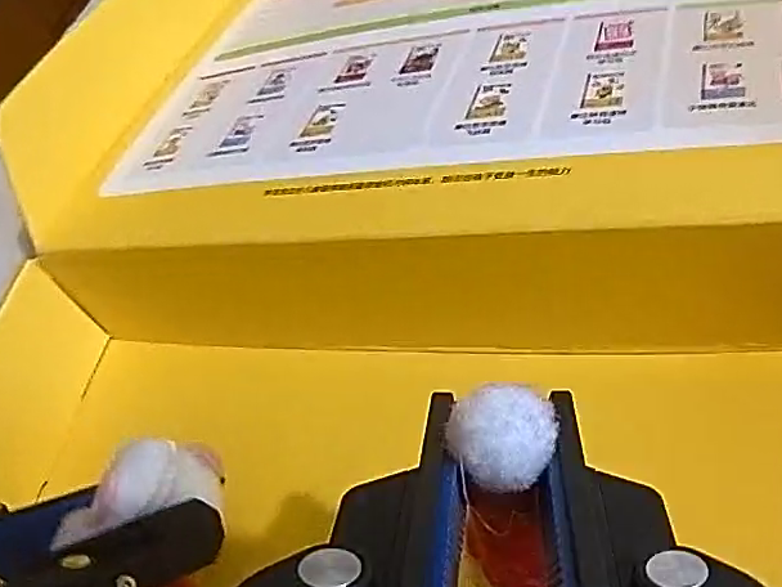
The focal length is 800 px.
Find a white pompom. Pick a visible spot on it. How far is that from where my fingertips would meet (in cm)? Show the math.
Where the fingertips would meet: at (503, 438), depth: about 12.9 cm
White pompom: at (499, 429), depth: about 10.0 cm
Ahead = object depth - fingertip depth = 10.0 - 12.9 = -2.9 cm
Right of the fingertips: about -0.1 cm
Down from the fingertips: about -0.9 cm
Total distance = sqrt(ahead^2 + right^2 + down^2) = sqrt((-2.9)^2 + (-0.1)^2 + (-0.9)^2) = 3.0 cm
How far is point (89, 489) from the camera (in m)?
0.196
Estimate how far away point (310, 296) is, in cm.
24.1
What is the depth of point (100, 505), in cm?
18.8
